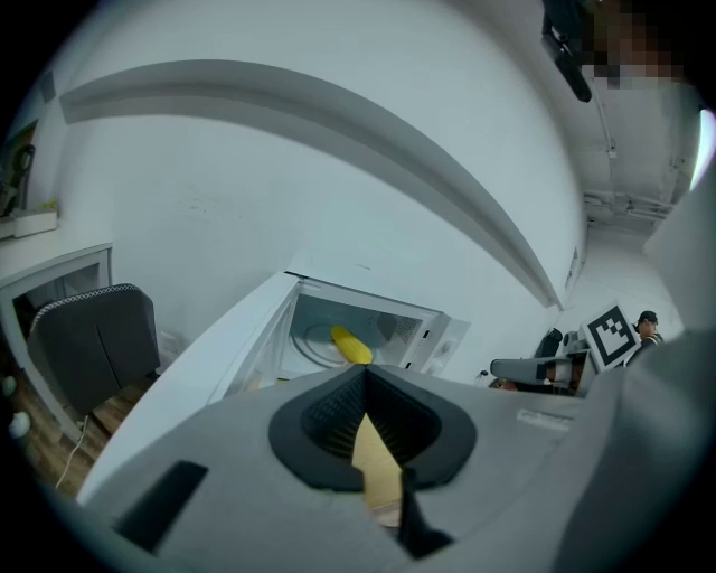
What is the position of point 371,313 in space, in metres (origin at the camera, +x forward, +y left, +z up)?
(0.609, -0.037, -0.107)

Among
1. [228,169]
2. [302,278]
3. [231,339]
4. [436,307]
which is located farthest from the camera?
[228,169]

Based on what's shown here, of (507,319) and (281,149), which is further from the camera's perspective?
(507,319)

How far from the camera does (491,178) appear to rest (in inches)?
21.54

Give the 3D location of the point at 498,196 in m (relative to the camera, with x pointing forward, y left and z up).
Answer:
(0.583, -0.613, 0.397)

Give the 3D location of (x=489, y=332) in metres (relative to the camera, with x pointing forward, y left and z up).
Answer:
(1.138, -1.023, -0.388)

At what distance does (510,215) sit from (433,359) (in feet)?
2.654

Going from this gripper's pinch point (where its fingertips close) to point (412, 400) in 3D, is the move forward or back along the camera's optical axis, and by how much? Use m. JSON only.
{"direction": "back", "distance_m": 0.042}

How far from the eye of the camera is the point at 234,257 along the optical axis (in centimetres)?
52.7

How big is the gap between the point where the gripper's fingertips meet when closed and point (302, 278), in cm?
19.1

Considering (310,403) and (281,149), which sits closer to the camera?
(310,403)

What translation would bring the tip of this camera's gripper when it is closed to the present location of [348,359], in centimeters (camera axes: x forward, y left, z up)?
(29.4, 4.2, -13.7)

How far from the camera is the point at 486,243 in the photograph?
846 millimetres

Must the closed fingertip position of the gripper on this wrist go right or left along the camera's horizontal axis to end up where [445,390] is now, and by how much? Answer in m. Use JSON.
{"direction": "right", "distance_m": 0.034}

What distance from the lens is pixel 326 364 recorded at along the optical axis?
1.242 ft

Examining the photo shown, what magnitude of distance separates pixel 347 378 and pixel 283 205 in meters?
0.614

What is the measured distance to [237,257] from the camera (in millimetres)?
531

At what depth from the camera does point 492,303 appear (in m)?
1.033

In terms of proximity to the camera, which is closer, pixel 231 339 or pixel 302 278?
pixel 231 339

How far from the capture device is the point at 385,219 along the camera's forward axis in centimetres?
64.8

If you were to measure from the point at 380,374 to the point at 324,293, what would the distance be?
8.11 inches

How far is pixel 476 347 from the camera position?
113.1cm

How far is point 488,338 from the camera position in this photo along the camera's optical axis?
1.158m

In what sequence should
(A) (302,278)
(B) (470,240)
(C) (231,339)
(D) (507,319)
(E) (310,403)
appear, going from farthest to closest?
(D) (507,319), (B) (470,240), (A) (302,278), (C) (231,339), (E) (310,403)

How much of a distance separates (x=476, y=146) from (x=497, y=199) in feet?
0.826

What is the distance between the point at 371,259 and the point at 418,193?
1.162 feet

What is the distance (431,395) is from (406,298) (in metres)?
0.311
